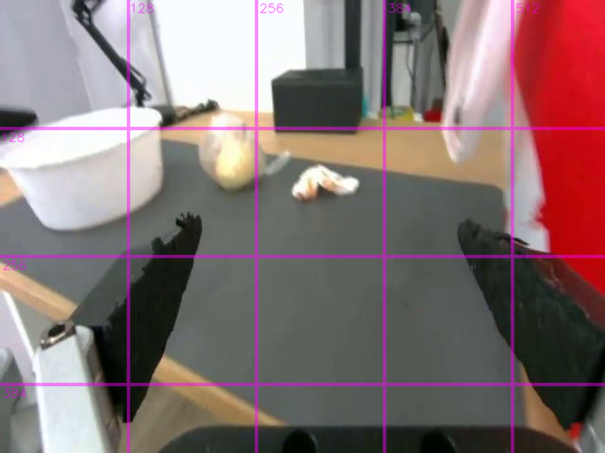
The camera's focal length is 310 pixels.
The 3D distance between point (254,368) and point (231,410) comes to 0.032 m.
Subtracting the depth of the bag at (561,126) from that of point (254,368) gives 0.113 m.
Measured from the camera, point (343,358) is 0.274 m away.
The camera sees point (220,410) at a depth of 0.263 m.
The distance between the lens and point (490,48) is 0.173 m.
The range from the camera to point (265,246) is 0.403 m.
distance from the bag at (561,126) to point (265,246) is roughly 0.310 m
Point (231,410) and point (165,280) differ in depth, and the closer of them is point (165,280).
